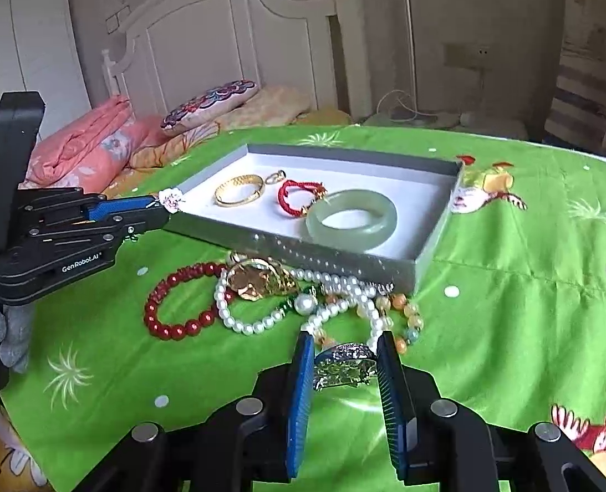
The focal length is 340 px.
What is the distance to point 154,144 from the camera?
119.0 cm

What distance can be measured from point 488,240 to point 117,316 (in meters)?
0.33

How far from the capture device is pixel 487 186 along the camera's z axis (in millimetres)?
325

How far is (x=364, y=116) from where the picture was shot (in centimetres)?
113.6

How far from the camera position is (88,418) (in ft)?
0.61

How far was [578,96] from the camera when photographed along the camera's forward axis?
1.765ft

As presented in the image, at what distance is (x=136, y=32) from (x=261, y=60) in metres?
0.82

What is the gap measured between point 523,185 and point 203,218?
1.094 ft

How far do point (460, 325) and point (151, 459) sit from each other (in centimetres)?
19.2

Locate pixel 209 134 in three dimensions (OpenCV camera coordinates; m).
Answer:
(-0.293, -0.341, 0.986)

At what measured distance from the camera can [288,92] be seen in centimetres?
116.4

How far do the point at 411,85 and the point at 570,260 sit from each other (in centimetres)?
99.2

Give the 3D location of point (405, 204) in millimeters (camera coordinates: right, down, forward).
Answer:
(97, -41, 316)

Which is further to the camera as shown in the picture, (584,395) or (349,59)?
(349,59)

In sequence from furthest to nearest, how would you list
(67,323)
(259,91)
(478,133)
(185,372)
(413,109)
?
(259,91) > (413,109) > (478,133) > (67,323) > (185,372)

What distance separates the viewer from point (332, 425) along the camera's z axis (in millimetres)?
162

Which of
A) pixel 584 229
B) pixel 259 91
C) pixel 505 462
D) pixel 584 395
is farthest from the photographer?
pixel 259 91

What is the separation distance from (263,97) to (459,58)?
680 millimetres

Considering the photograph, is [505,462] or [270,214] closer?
[505,462]

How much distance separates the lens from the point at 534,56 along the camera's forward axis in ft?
2.48

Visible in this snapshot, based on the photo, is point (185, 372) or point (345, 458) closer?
point (345, 458)

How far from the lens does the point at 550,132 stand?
0.65 meters

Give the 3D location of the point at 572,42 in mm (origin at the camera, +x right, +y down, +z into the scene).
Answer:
(597, -488, 495)
